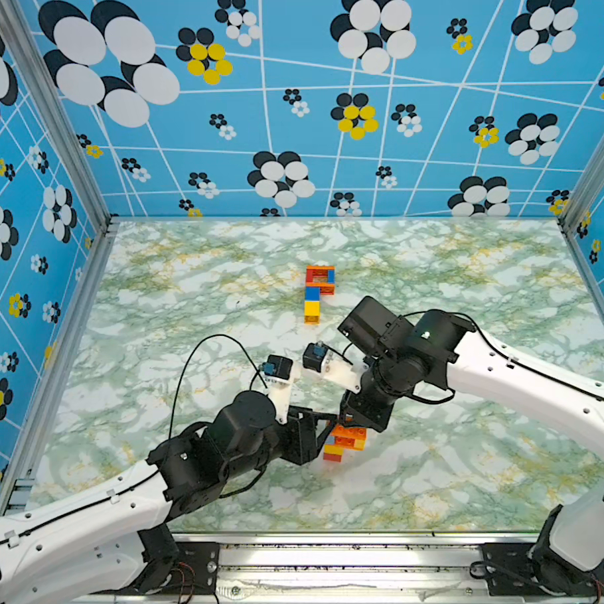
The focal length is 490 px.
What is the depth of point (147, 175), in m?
1.160
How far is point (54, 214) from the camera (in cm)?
105.6
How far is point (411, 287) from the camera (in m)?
1.094
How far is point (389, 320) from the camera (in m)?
0.622
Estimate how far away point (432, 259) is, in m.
1.147
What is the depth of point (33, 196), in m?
0.996
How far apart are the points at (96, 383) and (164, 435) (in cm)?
18.2
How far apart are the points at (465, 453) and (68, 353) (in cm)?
80.7
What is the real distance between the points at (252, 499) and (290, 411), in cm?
23.2
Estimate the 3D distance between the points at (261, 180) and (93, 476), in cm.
70.9
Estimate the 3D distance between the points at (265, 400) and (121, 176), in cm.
76.8
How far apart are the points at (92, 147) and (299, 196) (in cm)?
48.7
